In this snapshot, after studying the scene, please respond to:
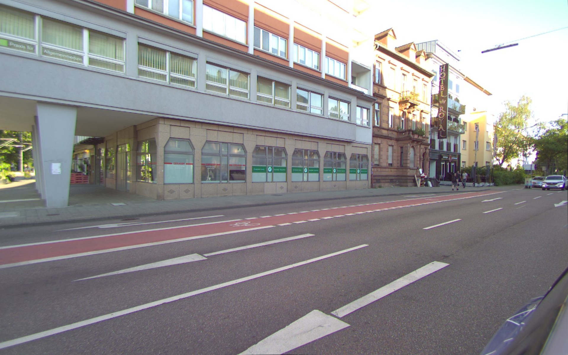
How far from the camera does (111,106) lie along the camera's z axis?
12790 mm

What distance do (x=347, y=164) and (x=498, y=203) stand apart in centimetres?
1105

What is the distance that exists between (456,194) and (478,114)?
30.4m

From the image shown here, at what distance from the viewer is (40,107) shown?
451 inches

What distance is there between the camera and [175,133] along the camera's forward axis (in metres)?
15.0

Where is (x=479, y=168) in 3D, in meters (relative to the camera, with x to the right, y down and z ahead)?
(28.45, -0.79, 41.88)

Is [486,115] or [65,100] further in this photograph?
[486,115]

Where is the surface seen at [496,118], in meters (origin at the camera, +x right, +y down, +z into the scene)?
(37.27, -9.25, 50.64)

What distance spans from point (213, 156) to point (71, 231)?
9.16 m

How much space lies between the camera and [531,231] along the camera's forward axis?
7.86m

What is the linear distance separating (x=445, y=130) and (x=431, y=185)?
8141 mm

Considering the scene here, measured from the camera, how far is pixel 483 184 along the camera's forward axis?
36.0 metres

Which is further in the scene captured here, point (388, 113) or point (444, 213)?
point (388, 113)

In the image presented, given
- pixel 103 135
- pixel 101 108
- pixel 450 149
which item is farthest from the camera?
pixel 450 149

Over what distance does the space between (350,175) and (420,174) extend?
1086 cm

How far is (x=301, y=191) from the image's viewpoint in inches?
815

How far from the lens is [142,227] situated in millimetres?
8381

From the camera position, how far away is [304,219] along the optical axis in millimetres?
9847

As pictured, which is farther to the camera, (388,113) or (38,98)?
(388,113)

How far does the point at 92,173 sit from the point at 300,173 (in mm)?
22250

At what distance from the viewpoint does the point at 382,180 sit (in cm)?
2835

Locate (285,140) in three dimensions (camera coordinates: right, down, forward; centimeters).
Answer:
(34, -219, 1999)

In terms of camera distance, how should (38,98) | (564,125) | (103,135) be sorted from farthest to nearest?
(564,125)
(103,135)
(38,98)
